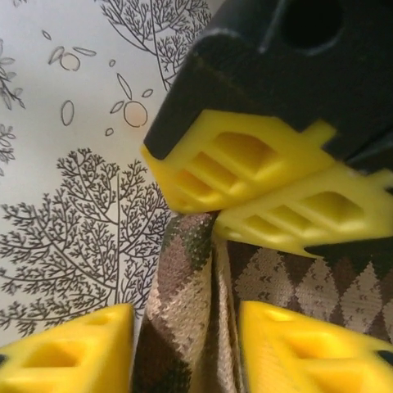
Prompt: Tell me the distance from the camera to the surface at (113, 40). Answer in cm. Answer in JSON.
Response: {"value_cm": 10.8}

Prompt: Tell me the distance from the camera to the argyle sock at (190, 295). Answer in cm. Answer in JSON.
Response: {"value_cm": 9.0}

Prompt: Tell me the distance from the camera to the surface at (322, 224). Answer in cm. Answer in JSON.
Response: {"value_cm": 6.6}

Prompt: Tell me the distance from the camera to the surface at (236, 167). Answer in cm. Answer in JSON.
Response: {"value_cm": 6.1}

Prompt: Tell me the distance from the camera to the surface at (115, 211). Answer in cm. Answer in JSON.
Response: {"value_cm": 10.2}

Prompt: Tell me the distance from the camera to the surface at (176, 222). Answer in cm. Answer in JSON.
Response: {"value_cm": 9.6}

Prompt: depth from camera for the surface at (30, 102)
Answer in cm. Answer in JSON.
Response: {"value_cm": 9.1}

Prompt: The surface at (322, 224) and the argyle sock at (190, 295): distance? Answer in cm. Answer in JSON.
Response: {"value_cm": 4.3}

